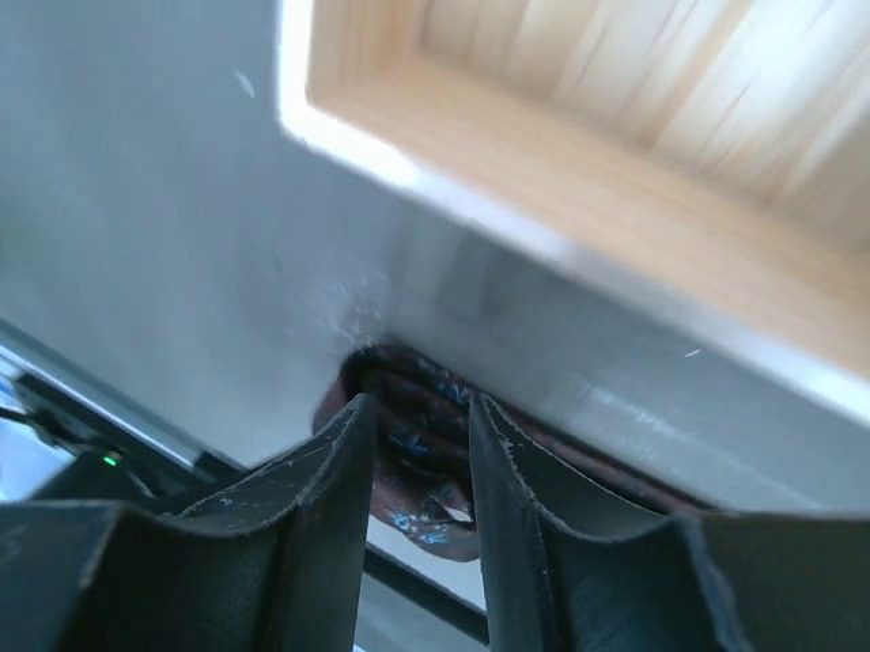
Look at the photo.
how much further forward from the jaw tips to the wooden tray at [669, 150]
0.9 in
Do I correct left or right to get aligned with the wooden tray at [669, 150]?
right
